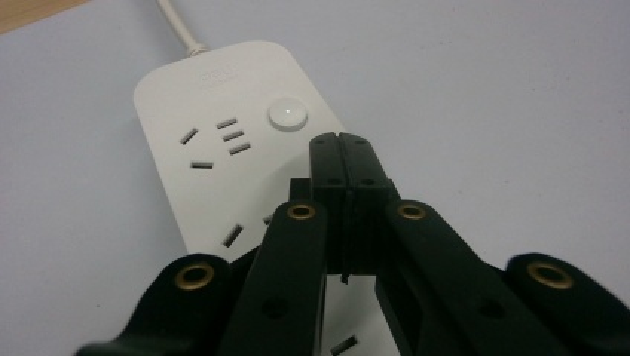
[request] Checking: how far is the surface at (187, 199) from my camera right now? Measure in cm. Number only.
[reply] 10.4
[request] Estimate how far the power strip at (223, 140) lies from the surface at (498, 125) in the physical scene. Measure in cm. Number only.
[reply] 14.7
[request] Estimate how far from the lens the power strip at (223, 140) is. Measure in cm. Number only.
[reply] 11.5
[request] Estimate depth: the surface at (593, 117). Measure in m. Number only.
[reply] 0.183
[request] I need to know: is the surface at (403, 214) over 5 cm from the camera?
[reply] yes
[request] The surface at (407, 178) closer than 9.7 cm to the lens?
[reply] no
